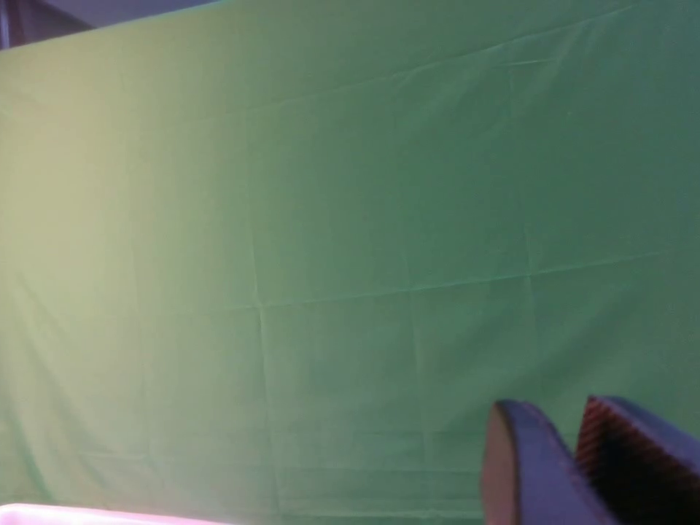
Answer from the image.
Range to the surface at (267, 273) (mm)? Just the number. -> 850
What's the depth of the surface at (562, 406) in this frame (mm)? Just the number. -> 703
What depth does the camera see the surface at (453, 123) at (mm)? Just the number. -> 750
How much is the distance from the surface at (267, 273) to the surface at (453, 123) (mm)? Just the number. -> 297
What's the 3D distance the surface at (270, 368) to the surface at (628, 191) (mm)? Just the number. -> 464
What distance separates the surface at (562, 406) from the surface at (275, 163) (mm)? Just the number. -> 445
